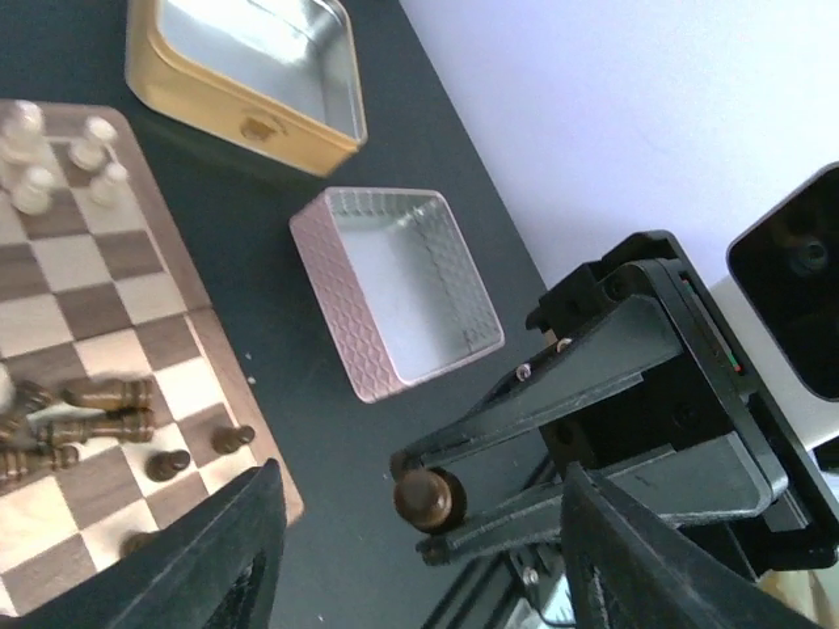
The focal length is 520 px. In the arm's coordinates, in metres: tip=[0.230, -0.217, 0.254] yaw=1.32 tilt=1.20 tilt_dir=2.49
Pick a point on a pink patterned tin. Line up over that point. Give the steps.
Pink patterned tin: at (393, 288)
Where the gripper would land: (57, 584)
Error right in the picture: about 0.197 m
Error up in the picture: about 0.281 m
Picture right, in the arm's axes = (cos(yaw), sin(yaw)) = (cos(1.32), sin(1.32)) = (0.248, 0.969)
Picture up, in the arm's axes = (-sin(yaw), cos(yaw)) = (-0.969, 0.248)
Move = error right * picture right + error up * picture up = 0.197 * (0.248, 0.969) + 0.281 * (-0.969, 0.248) = (-0.223, 0.261) m
New position = tip + move = (0.230, -0.217) + (-0.223, 0.261) = (0.007, 0.044) m
Distance to move = sqrt((-0.223)^2 + 0.261^2) = 0.343 m
Lined up to begin with (within 0.02 m)? 0.343 >= 0.02, so no
